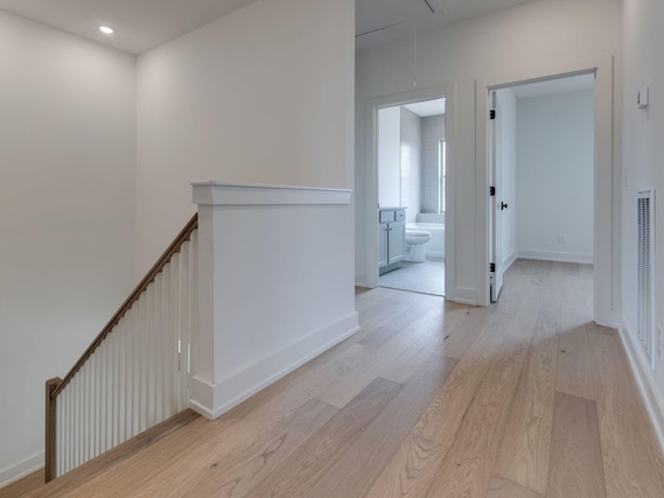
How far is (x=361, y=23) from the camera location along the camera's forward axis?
11.2 feet

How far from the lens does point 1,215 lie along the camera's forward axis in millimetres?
3205

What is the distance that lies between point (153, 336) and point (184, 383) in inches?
12.6

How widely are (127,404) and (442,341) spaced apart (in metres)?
1.94

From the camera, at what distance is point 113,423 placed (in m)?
2.12

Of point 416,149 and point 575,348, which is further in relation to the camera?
point 416,149

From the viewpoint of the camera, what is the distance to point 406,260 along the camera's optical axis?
6.03m

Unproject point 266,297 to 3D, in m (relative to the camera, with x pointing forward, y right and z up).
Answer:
(1.94, -0.34, -0.26)

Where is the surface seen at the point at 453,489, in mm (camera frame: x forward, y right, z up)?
(1223, 396, -785)

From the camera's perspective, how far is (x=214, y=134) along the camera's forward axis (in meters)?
3.43

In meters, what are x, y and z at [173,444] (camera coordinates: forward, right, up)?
(1.46, -0.62, -0.77)

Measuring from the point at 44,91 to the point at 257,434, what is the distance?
3774 millimetres

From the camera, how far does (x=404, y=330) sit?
2.72 metres

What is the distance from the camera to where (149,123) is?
157 inches

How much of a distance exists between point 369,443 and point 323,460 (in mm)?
195

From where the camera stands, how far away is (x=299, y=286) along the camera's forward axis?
217 cm

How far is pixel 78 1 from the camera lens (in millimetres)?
3066

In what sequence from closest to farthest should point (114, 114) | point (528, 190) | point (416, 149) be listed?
point (114, 114) → point (528, 190) → point (416, 149)

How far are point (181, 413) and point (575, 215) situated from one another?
234 inches

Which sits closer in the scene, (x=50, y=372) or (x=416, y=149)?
(x=50, y=372)

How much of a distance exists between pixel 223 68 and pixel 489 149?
2.44 m

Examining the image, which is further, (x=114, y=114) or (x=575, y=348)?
(x=114, y=114)

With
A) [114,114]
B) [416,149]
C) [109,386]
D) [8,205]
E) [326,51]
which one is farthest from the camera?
[416,149]
